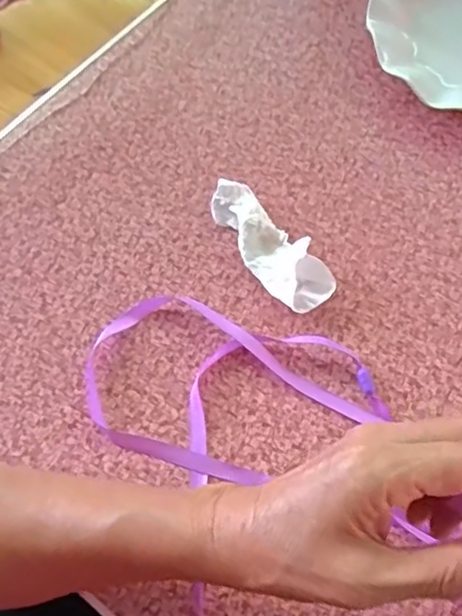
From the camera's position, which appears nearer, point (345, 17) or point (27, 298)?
point (27, 298)

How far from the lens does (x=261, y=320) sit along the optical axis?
408 millimetres

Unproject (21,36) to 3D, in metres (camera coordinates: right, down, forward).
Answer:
(-0.178, -0.232, 0.540)

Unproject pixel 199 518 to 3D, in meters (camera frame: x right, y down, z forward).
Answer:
(-0.014, 0.097, 0.283)

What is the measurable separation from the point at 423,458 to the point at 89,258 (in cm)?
27.6

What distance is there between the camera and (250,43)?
497 mm

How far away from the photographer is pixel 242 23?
0.51 m

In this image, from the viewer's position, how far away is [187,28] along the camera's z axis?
0.50 metres

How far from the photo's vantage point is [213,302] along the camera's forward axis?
0.41 m

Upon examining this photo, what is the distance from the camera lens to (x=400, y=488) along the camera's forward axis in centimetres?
23.8

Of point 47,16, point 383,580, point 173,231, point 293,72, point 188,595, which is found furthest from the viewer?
point 47,16

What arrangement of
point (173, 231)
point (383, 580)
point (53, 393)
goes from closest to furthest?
point (383, 580)
point (53, 393)
point (173, 231)

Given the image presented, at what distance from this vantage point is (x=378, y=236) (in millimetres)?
429

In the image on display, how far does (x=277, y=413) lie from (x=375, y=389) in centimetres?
6.4

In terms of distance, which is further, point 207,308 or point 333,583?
point 207,308

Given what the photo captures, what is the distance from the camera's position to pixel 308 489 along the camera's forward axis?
0.851 feet

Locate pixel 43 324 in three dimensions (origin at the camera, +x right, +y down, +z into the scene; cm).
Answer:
(-12.2, 1.1, 41.3)

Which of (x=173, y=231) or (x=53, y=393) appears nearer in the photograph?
(x=53, y=393)

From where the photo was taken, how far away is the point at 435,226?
42.9 centimetres

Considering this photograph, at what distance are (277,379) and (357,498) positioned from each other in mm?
155

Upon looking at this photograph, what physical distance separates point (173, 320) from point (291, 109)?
19.3 cm

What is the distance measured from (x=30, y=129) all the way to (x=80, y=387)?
7.99 inches

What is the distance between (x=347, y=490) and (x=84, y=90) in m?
0.37
